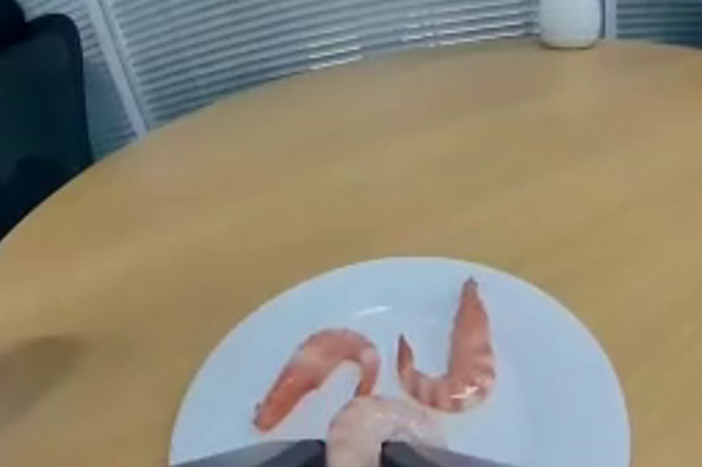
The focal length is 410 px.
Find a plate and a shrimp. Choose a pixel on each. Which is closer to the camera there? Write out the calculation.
Plate: at (554, 415), depth ~ 11.8 cm
Shrimp: at (313, 360), depth ~ 16.0 cm
Comparison: 11.8 < 16.0
Closer to the camera: plate
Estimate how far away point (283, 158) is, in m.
0.382
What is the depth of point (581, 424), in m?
0.112
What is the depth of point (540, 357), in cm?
13.6
